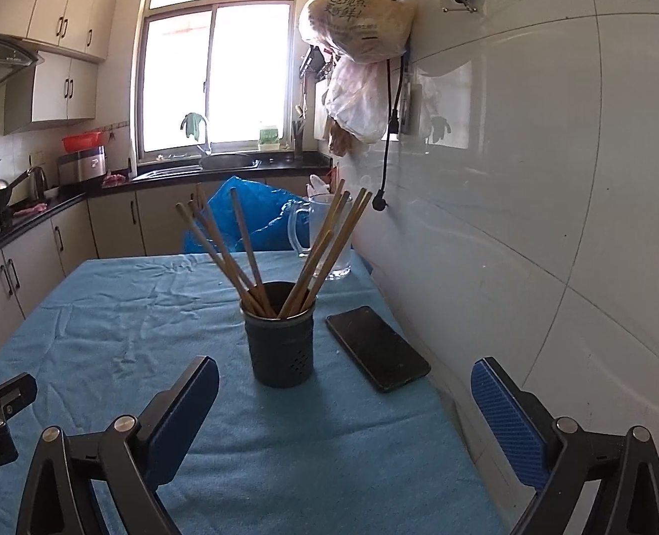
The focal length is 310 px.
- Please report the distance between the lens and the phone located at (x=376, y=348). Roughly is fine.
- 39 cm
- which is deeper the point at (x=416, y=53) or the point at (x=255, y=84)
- the point at (x=255, y=84)
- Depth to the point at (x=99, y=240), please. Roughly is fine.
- 144 cm
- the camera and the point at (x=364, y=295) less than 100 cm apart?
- yes
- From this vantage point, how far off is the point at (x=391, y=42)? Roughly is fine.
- 50 cm
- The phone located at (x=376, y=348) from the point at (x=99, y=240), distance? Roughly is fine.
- 180 cm
